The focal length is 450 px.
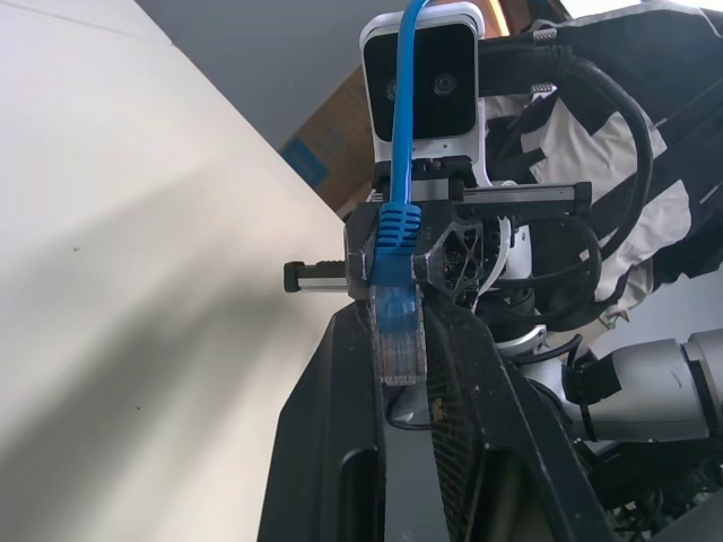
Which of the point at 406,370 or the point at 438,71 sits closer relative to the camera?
the point at 406,370

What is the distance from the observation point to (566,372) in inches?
12.85

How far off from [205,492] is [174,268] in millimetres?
145

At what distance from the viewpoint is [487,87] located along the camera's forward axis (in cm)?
16.6

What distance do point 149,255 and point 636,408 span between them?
340 millimetres

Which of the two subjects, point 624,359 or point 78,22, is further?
point 78,22

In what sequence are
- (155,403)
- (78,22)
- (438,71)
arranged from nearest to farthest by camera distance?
(438,71) < (155,403) < (78,22)

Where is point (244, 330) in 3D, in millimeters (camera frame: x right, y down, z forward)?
(-80, 39, 304)

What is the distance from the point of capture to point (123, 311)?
9.29 inches

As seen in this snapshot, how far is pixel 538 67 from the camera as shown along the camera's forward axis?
16.0cm

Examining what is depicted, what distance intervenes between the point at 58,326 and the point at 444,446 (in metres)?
0.199

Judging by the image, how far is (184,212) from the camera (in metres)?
0.344

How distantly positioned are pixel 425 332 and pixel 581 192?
4.14 inches

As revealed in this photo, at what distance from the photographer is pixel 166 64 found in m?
0.515

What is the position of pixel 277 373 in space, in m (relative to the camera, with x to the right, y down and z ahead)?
(-0.057, 0.068, 0.301)

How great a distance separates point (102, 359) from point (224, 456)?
0.077 metres

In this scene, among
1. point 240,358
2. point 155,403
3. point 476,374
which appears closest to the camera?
point 476,374

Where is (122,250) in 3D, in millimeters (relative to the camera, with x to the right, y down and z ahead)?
(-143, -14, 264)

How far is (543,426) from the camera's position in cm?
6.1

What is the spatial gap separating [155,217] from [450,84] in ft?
0.762

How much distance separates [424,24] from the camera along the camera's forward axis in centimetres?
15.2

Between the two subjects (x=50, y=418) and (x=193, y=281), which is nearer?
(x=50, y=418)

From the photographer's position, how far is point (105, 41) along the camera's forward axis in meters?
0.427
